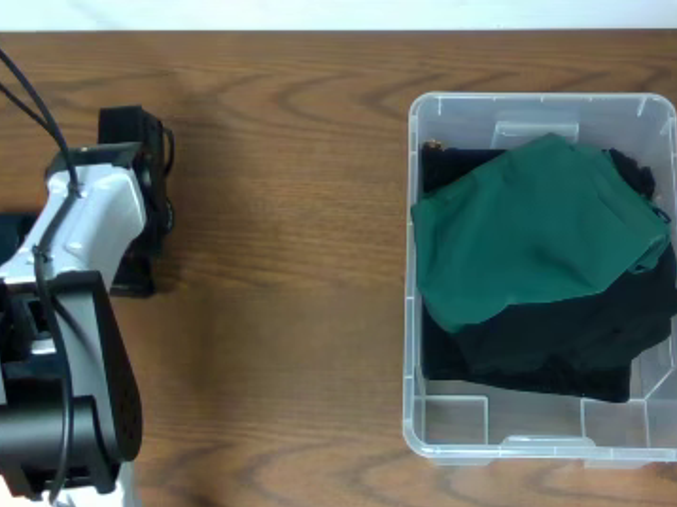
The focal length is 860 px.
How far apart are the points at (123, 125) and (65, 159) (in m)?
0.096
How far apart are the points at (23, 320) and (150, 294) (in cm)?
35.3
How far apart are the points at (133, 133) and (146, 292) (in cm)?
18.5
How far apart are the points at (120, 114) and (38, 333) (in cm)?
30.0
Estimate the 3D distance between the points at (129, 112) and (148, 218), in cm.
12.9
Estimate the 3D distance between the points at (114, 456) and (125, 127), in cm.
36.0
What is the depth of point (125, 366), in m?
0.570
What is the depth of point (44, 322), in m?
0.554
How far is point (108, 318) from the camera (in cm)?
54.4
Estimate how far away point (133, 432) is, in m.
0.572
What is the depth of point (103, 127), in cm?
77.8
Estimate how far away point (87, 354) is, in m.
0.525
